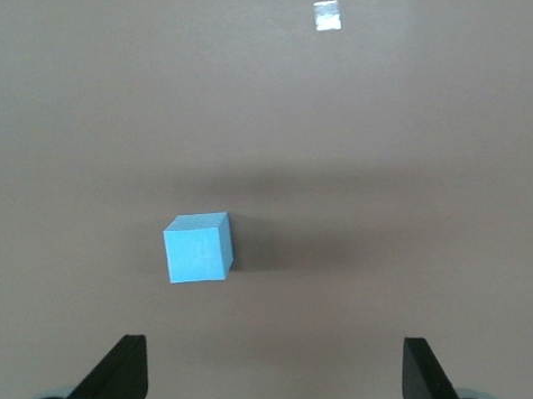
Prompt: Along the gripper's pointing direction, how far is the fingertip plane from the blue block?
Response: Around 31.8 centimetres

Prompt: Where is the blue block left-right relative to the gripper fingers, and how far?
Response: 11.0 centimetres left

